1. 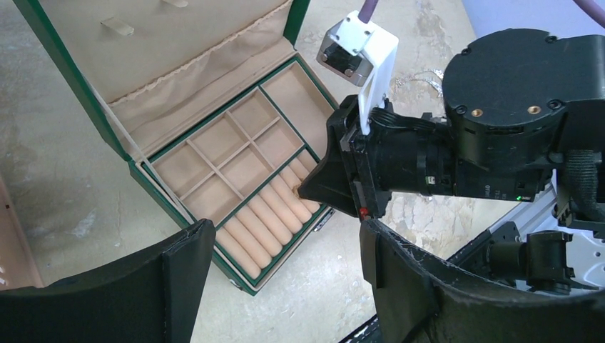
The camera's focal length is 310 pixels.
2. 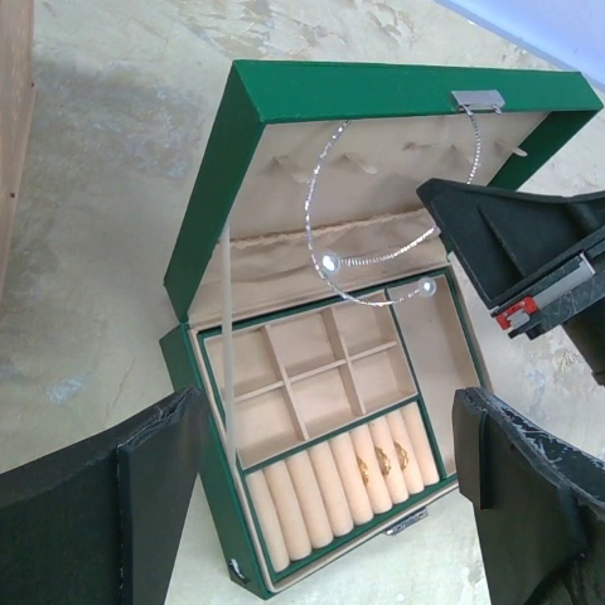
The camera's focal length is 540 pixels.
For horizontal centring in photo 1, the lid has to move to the right.
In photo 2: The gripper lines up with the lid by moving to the right.
